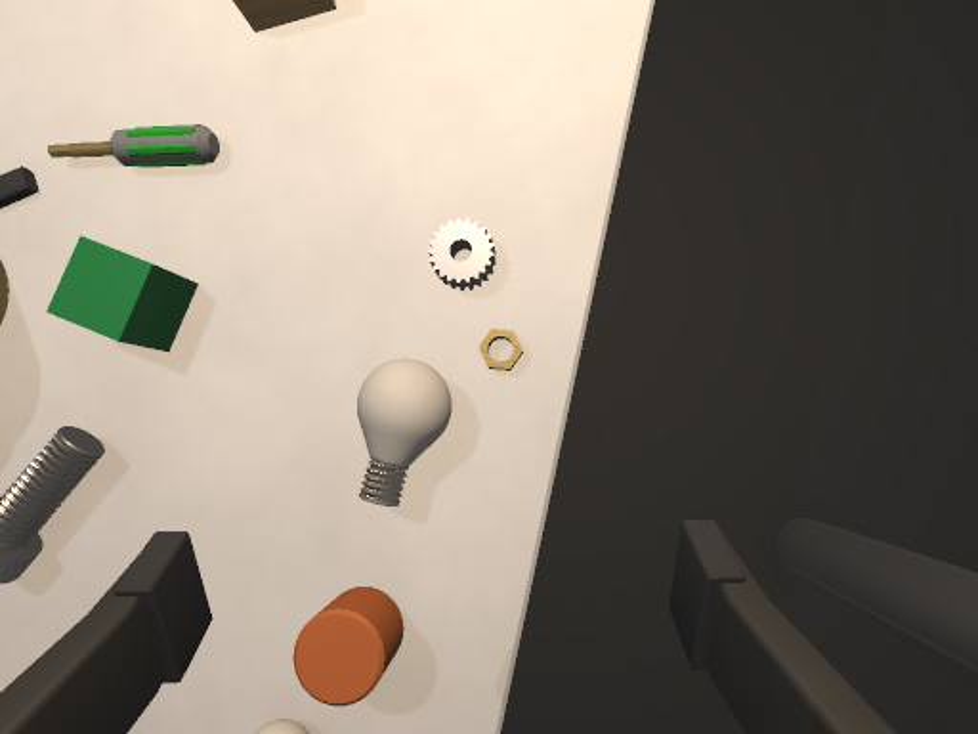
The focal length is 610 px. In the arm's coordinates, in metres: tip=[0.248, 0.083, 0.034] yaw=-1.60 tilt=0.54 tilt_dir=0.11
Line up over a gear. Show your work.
Gear: at (463, 241)
Spot straight below the gripper: (487, 497)
Offset right in the picture ≈ -0.007 m
Offset up in the picture ≈ 0.107 m
Picture right, in the arm's axes = (cos(yaw), sin(yaw)) = (cos(-1.60), sin(-1.60)) = (-0.029, -1.000)
Picture up, in the arm's axes = (-sin(yaw), cos(yaw)) = (1.000, -0.029)
Move = offset right × picture right + offset up × picture up = -0.007 × (-0.029, -1.000) + 0.107 × (1.000, -0.029) = (0.107, 0.004) m
Goal = tip + move = (0.248, 0.083) + (0.107, 0.004) = (0.355, 0.087) m
Distance to move = √(0.107² + 0.004²) = 0.107 m
Lined up to begin with (within 0.02 m)? 0.107 ≥ 0.02, so no
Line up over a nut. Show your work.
Nut: at (491, 339)
Spot straight below the gripper: (487, 497)
Offset right in the picture ≈ 0.004 m
Offset up in the picture ≈ 0.065 m
Picture right, in the arm's axes = (cos(yaw), sin(yaw)) = (cos(-1.60), sin(-1.60)) = (-0.029, -1.000)
Picture up, in the arm's axes = (-sin(yaw), cos(yaw)) = (1.000, -0.029)
Move = offset right × picture right + offset up × picture up = 0.004 × (-0.029, -1.000) + 0.065 × (1.000, -0.029) = (0.065, -0.006) m
Goal = tip + move = (0.248, 0.083) + (0.065, -0.006) = (0.313, 0.077) m
Distance to move = √(0.065² + (-0.006)²) = 0.065 m
Lined up to begin with (within 0.02 m)? 0.065 ≥ 0.02, so no
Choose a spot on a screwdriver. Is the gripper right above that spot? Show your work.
Screwdriver: at (151, 146)
Spot straight below the gripper: (487, 497)
Offset right in the picture ≈ -0.143 m
Offset up in the picture ≈ 0.154 m
Picture right, in the arm's axes = (cos(yaw), sin(yaw)) = (cos(-1.60), sin(-1.60)) = (-0.029, -1.000)
Picture up, in the arm's axes = (-sin(yaw), cos(yaw)) = (1.000, -0.029)
Move = offset right × picture right + offset up × picture up = -0.143 × (-0.029, -1.000) + 0.154 × (1.000, -0.029) = (0.158, 0.139) m
Goal = tip + move = (0.248, 0.083) + (0.158, 0.139) = (0.406, 0.222) m
Distance to move = √(0.158² + 0.139²) = 0.210 m
Lined up (within 0.02 m)? 0.210 ≥ 0.02, so no
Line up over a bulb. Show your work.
Bulb: at (400, 423)
Spot straight below the gripper: (487, 497)
Offset right in the picture ≈ -0.029 m
Offset up in the picture ≈ 0.031 m
Picture right, in the arm's axes = (cos(yaw), sin(yaw)) = (cos(-1.60), sin(-1.60)) = (-0.029, -1.000)
Picture up, in the arm's axes = (-sin(yaw), cos(yaw)) = (1.000, -0.029)
Move = offset right × picture right + offset up × picture up = -0.029 × (-0.029, -1.000) + 0.031 × (1.000, -0.029) = (0.032, 0.028) m
Goal = tip + move = (0.248, 0.083) + (0.032, 0.028) = (0.280, 0.111) m
Distance to move = √(0.032² + 0.028²) = 0.043 m
Lined up to begin with (within 0.02 m)? 0.043 ≥ 0.02, so no
